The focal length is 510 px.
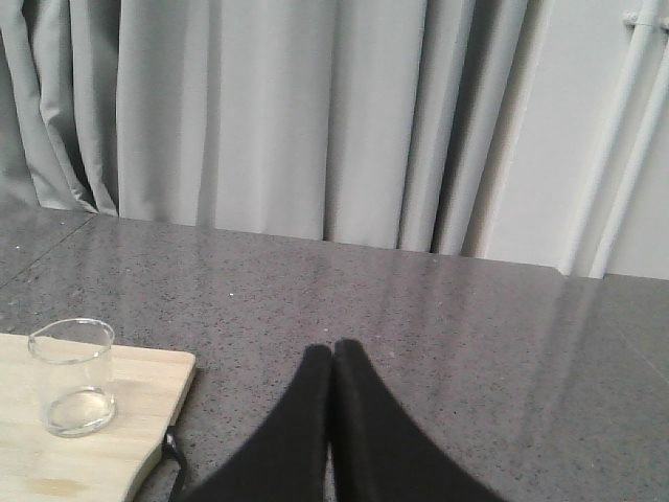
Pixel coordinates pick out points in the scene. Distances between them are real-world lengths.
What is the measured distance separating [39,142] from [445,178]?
1.813 feet

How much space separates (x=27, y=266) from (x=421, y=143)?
0.498 metres

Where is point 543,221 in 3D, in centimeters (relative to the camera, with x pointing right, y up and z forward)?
(29.0, 2.7, 73.0)

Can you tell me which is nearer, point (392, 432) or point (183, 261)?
point (392, 432)

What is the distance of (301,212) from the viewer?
2.396ft

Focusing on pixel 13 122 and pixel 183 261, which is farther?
pixel 13 122

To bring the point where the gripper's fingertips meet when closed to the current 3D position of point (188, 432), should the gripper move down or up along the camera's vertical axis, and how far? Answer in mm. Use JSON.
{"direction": "down", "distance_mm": 105}

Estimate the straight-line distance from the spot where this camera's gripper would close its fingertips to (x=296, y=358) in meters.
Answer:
0.359

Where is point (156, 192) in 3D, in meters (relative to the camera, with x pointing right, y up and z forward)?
(-0.258, 0.067, 0.727)

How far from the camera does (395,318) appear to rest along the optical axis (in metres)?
0.557

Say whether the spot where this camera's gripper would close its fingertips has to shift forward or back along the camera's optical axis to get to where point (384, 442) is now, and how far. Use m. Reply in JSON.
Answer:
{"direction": "back", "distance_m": 0.043}

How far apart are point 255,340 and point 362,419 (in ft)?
1.369

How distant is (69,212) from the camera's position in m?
0.714

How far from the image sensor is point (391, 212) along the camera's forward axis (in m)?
0.726

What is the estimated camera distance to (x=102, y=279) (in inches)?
21.89

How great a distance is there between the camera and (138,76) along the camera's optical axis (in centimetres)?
65.4

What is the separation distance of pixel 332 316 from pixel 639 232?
484mm

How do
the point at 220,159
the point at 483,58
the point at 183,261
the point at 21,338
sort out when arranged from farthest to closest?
the point at 220,159 → the point at 483,58 → the point at 183,261 → the point at 21,338

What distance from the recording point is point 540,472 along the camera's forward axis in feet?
1.228

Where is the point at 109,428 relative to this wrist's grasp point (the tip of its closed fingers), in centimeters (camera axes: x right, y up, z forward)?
(-15.1, -9.2, 22.2)

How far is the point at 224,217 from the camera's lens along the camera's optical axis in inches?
29.70

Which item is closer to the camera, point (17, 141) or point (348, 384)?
point (348, 384)

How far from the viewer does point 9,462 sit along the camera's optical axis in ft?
0.993

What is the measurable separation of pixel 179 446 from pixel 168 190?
461mm

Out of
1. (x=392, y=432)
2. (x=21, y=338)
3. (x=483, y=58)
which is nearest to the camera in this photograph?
(x=392, y=432)

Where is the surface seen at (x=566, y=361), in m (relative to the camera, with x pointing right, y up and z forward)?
(0.229, -0.122, 0.520)

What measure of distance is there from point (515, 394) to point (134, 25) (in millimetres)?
594
